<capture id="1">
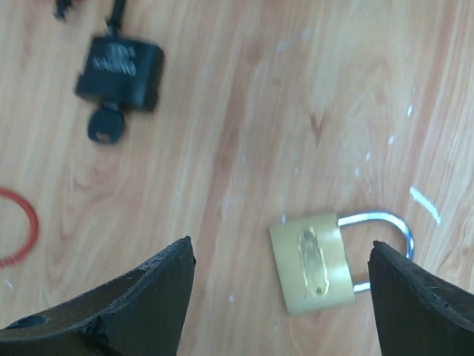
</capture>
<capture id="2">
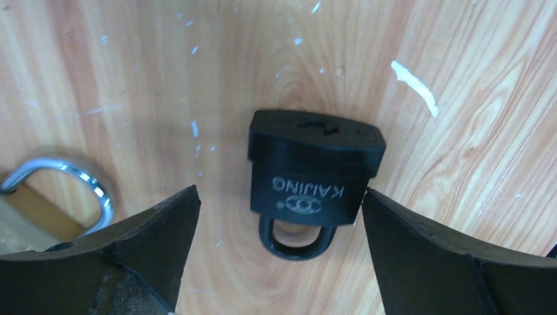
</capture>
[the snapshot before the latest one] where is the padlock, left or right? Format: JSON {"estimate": "right"}
